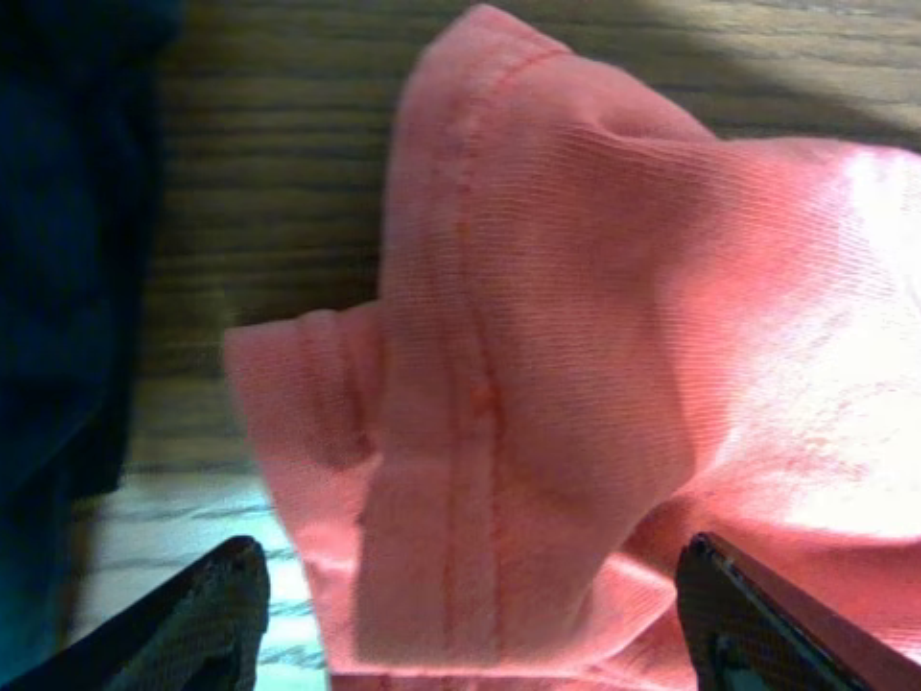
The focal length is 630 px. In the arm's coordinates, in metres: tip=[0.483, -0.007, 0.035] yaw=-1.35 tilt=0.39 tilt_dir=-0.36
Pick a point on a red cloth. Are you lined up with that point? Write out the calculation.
Red cloth: at (703, 333)
Spot straight below the gripper: (468, 566)
Gap right in the image ≈ 0.040 m
Gap up in the image ≈ 0.035 m
Image right, in the arm's axes = (cos(yaw), sin(yaw)) = (cos(-1.35), sin(-1.35)) = (0.219, -0.976)
Image up, in the arm's axes = (-sin(yaw), cos(yaw)) = (0.976, 0.219)
Move = gap right · image right + gap up · image up = 0.040 · (0.219, -0.976) + 0.035 · (0.976, 0.219) = (0.043, -0.031) m
Goal = tip + move = (0.483, -0.007) + (0.043, -0.031) = (0.526, -0.038) m
Distance to move = √(0.043² + (-0.031)²) = 0.053 m
Lined up (within 0.02 m)? 0.053 ≥ 0.02, so no
